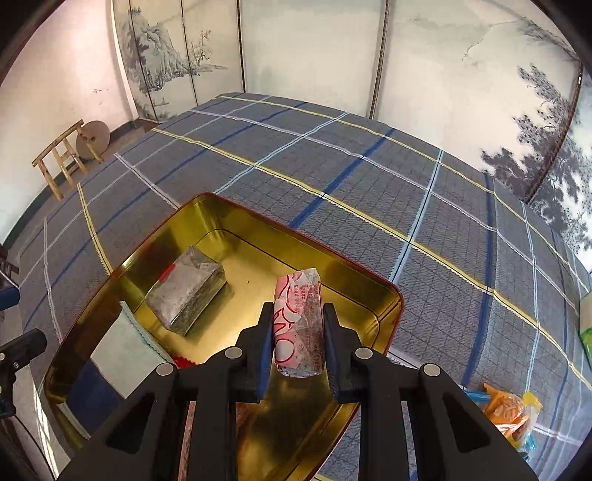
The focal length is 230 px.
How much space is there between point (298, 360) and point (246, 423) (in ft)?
0.272

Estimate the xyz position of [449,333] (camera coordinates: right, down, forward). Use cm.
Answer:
(13.0, 7.1, 15.3)

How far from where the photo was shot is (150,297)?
0.456 feet

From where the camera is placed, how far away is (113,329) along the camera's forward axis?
0.111 metres

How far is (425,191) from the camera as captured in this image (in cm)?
26.1

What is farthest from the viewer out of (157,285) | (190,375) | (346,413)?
(157,285)

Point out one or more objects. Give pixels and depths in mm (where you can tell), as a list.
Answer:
- tin (385,315)
- pink snack (298,326): 96 mm

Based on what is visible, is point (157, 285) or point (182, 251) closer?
point (157, 285)

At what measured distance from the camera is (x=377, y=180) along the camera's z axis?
26.6 cm

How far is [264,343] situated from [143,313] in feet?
0.467

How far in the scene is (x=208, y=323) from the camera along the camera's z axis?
160 millimetres

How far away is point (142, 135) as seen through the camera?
387 mm

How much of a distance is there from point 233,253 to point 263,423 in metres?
0.142

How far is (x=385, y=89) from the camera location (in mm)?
450

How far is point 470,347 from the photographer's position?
0.143 meters

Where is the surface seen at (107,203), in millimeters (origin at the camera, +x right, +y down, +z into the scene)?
(-285, -71, 248)

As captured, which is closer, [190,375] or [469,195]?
[190,375]

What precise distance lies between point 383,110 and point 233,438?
67.7 cm
